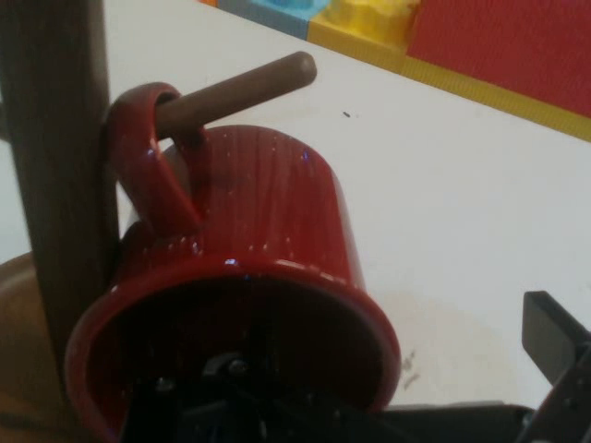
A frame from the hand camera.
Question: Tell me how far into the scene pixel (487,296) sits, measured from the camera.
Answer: 33.9 centimeters.

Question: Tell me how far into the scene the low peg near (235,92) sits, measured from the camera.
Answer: 15.8 centimeters.

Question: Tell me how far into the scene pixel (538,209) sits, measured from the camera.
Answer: 41.2 centimeters.

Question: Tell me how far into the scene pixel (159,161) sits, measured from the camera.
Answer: 15.4 centimeters.

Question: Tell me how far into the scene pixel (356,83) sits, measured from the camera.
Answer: 50.9 centimeters.

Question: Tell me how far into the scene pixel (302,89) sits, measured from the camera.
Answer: 48.5 centimeters.

